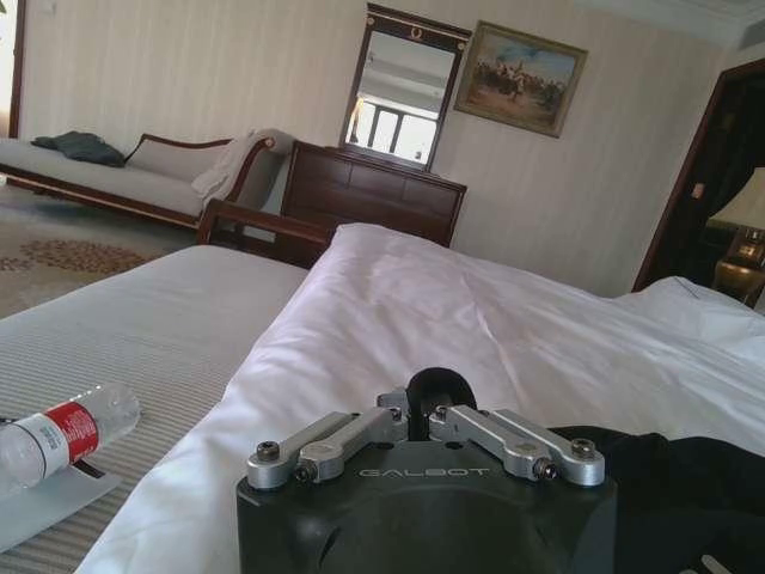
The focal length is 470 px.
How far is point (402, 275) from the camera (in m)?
1.048
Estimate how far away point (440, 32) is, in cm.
319.7
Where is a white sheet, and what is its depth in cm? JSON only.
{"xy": [391, 305], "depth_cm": 80.7}
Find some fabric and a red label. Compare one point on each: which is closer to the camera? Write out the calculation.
Fabric: pixel (80, 146), depth ≈ 301.2 cm
Red label: pixel (69, 417), depth ≈ 47.5 cm
Depths: 47.5 < 301.2
Closer: red label
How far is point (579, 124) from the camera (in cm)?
340.8
